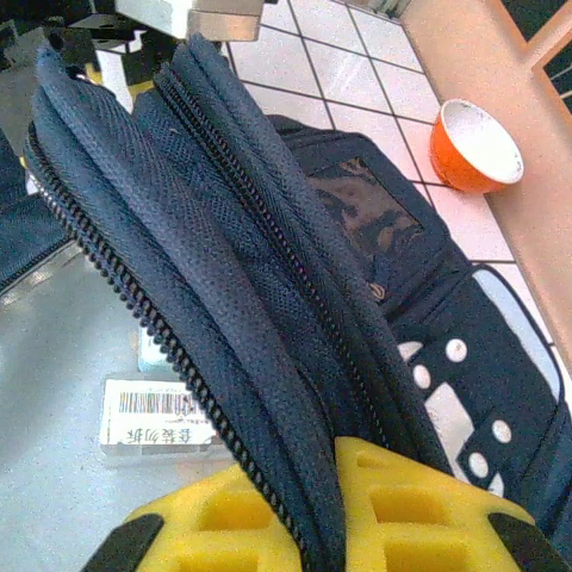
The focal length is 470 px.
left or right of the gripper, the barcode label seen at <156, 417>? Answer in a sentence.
With the gripper as reference, the barcode label seen at <156, 417> sits to the left.
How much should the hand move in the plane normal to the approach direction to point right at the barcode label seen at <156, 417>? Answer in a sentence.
The gripper should go 8 centimetres to the left and 8 centimetres down.
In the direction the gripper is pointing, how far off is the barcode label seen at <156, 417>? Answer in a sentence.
Along the tool axis, the barcode label seen at <156, 417> sits beyond the tool tip by 11 centimetres.
